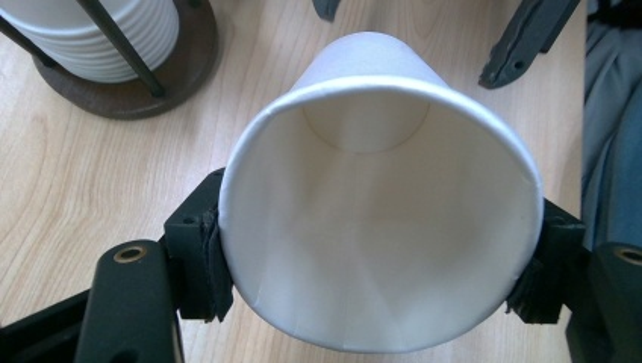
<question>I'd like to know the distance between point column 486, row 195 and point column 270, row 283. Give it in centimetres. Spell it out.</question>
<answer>six centimetres</answer>
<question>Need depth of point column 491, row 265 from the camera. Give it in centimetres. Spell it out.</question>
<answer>seven centimetres</answer>
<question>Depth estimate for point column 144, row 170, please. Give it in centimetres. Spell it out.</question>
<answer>twenty centimetres</answer>
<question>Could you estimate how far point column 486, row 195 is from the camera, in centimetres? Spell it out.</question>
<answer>eight centimetres</answer>
